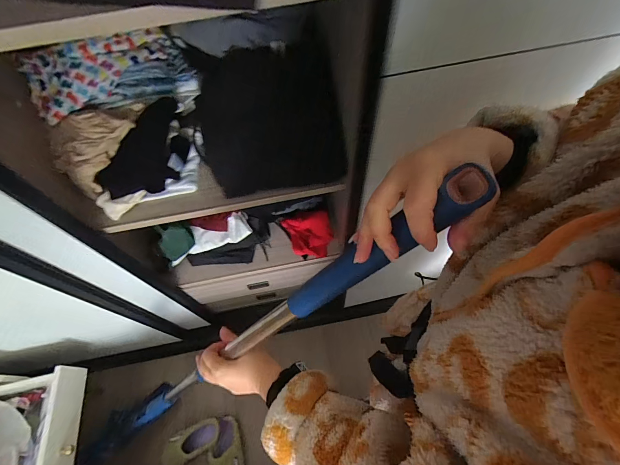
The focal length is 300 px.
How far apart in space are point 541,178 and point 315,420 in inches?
13.03

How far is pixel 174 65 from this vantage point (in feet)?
2.505

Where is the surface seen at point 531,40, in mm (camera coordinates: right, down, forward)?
(249, -216, 336)

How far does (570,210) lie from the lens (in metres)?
0.211

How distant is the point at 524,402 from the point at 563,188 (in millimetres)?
167

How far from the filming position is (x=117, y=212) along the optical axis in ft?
2.086

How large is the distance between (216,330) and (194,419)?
0.327 metres

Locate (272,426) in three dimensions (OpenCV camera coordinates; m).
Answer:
(-0.045, 0.232, 0.356)

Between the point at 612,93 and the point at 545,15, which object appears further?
the point at 545,15

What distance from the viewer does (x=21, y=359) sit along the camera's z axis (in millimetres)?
1028

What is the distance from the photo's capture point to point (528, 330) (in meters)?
0.178

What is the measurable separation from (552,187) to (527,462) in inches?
7.63

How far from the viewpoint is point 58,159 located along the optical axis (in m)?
0.609

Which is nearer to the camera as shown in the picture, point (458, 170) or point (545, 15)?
point (458, 170)

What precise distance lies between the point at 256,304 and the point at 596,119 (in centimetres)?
119.9

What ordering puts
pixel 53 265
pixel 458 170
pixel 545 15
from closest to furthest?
pixel 458 170, pixel 545 15, pixel 53 265

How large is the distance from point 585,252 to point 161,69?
86.4 centimetres

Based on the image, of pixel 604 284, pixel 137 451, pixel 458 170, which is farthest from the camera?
pixel 137 451

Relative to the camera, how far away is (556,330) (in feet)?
0.540

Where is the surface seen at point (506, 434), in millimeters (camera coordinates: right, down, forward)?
(116, 119, 176)

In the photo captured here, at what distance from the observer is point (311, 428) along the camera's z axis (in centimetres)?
33.6

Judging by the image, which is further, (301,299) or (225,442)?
(225,442)

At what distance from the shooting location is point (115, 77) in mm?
654
